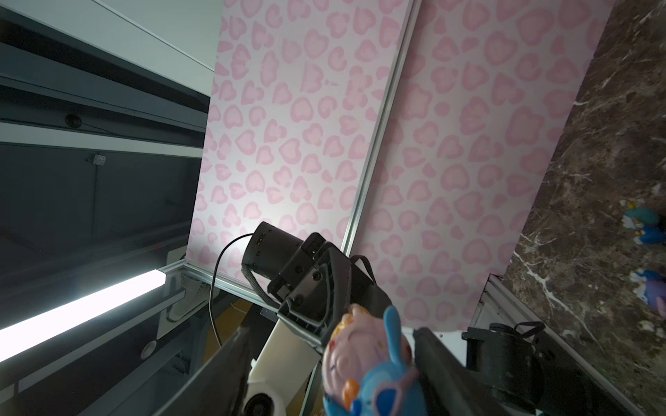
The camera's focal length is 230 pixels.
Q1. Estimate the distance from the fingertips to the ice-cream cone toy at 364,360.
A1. Distance is 0.8 in.

